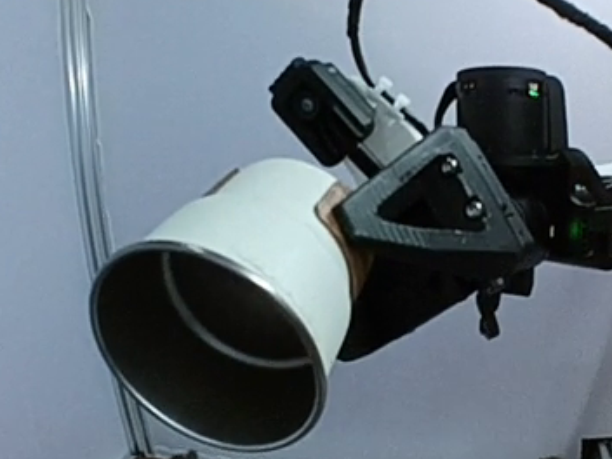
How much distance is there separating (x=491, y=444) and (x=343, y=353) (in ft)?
1.93

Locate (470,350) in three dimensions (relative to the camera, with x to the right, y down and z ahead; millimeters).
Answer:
(216, 163, 749)

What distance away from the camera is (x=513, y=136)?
309 millimetres

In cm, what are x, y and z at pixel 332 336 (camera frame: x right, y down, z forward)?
(0.8, 3.1, 16.7)

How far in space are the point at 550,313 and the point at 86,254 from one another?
0.69 meters

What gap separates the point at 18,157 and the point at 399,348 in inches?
23.22

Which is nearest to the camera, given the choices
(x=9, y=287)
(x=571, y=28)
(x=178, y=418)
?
(x=178, y=418)

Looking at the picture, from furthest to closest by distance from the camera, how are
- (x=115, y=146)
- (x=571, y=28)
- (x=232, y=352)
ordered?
1. (x=115, y=146)
2. (x=571, y=28)
3. (x=232, y=352)

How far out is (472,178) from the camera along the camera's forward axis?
23.0 centimetres

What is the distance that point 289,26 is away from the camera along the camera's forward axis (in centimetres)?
75.0

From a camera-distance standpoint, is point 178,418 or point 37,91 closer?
point 178,418

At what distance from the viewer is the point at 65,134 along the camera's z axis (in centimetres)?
85.0

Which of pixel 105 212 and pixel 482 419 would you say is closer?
pixel 482 419

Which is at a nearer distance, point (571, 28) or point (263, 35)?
point (571, 28)

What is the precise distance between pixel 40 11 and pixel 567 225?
0.80m

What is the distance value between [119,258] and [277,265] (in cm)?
4.6

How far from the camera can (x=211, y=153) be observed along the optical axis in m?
0.82

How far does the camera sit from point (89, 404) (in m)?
0.85

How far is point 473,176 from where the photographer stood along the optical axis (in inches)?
9.09

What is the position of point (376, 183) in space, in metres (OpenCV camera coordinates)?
(0.025, -0.017, 0.210)

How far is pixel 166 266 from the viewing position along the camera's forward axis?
20.8 cm

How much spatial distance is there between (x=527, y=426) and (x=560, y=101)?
56.5 centimetres

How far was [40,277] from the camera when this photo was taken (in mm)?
782
